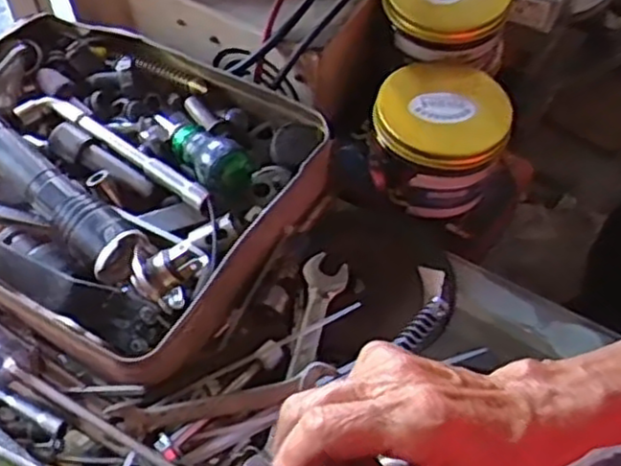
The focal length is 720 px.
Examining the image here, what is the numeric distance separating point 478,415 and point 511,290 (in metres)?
0.168

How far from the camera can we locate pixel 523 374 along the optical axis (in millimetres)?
345

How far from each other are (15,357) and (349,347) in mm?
185

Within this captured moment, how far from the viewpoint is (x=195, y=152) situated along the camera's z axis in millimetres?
433

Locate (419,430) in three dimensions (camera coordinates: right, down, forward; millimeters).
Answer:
(41, 74, 278)

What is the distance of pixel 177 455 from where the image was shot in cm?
36.2

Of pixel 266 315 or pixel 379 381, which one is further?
pixel 266 315

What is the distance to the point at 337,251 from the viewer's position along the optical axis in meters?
0.443

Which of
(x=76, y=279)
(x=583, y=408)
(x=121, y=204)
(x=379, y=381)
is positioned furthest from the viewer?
(x=121, y=204)

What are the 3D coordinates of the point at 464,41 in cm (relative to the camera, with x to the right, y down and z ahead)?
(9.7, -12.1, 46.8)

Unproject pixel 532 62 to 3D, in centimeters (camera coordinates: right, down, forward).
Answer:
(17.8, -13.8, 60.1)

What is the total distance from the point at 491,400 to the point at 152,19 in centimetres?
35.9

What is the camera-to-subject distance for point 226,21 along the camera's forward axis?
0.475 meters

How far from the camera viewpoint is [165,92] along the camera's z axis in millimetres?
494

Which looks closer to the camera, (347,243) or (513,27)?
(347,243)

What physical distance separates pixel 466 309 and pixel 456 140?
0.104 m

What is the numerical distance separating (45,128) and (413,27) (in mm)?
249

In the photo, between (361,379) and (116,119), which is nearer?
(361,379)

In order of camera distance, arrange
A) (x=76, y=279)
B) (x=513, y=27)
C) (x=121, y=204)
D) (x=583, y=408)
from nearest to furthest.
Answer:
(x=583, y=408)
(x=76, y=279)
(x=121, y=204)
(x=513, y=27)

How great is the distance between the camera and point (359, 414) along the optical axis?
0.281 meters

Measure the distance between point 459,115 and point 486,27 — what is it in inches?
2.32

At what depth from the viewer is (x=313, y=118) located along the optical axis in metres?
0.447

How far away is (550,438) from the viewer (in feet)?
1.066
